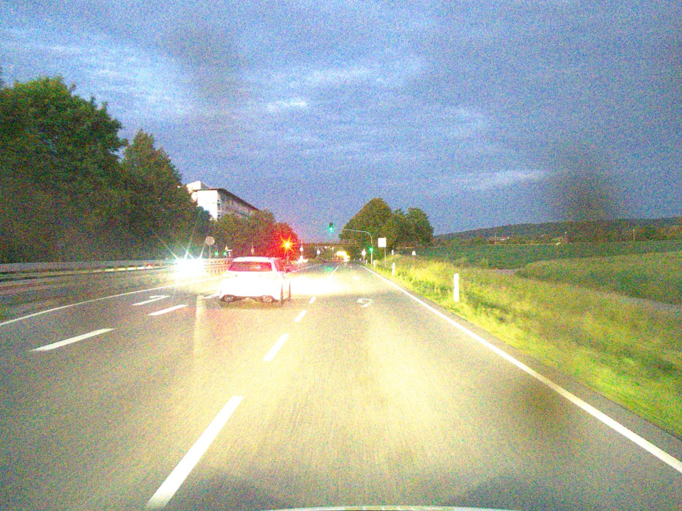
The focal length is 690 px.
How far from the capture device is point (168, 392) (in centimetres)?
766

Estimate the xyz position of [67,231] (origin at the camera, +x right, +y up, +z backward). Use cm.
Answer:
(-1996, 167, -5102)

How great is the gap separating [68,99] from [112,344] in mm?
43470

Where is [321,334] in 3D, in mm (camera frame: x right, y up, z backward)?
(-382, -1465, -13496)

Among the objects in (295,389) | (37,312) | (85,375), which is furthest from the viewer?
(37,312)

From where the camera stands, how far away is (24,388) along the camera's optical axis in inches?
314

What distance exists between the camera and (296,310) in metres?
19.2

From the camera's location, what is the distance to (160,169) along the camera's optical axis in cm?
7375

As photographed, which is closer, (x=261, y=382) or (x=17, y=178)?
(x=261, y=382)

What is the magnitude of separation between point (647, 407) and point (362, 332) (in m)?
7.37

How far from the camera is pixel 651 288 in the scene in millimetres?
25769

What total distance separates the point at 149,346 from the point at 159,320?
15.9ft

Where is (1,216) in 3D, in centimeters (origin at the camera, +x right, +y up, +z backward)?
(-1942, 214, -3997)

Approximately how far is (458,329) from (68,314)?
382 inches

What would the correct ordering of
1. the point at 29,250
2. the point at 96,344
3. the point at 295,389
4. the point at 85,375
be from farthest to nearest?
the point at 29,250 > the point at 96,344 > the point at 85,375 > the point at 295,389

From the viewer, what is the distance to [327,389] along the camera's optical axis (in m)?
7.97

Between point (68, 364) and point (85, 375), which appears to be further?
point (68, 364)

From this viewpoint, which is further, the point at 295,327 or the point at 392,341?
the point at 295,327

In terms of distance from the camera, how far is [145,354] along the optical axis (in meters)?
10.6

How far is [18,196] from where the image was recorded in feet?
133

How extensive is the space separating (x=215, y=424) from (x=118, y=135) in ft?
172

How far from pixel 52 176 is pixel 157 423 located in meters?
43.7

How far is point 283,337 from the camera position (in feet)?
42.3
